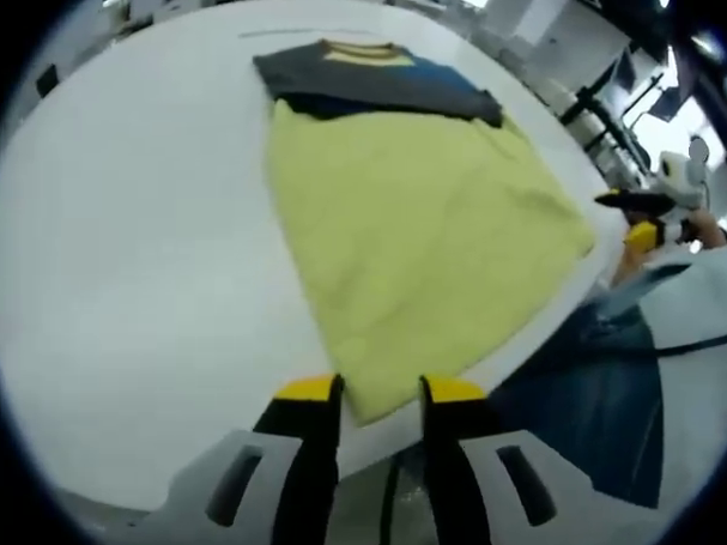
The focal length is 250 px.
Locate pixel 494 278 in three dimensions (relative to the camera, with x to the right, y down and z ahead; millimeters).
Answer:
(96, 5, 171)

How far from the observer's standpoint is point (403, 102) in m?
0.23

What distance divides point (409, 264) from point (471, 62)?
0.60m

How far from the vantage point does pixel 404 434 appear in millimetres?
119

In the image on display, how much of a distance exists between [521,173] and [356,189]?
206 mm

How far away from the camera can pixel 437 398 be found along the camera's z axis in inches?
3.36

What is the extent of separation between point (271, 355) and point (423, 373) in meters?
0.08

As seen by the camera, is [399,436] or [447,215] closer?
[399,436]

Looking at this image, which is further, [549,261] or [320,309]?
[549,261]

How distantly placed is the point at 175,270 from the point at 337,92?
0.20 meters

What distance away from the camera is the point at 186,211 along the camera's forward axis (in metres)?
0.14

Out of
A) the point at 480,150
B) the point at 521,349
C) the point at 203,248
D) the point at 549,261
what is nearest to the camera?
the point at 203,248

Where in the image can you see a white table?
[140, 264]

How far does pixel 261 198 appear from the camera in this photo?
0.496ft

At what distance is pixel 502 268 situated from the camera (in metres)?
0.18

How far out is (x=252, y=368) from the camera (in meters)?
0.12

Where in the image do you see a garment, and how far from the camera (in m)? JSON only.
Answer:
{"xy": [416, 228], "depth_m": 0.169}

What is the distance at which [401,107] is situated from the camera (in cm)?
22.3

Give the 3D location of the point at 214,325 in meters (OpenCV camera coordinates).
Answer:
(-0.080, 0.028, 0.118)
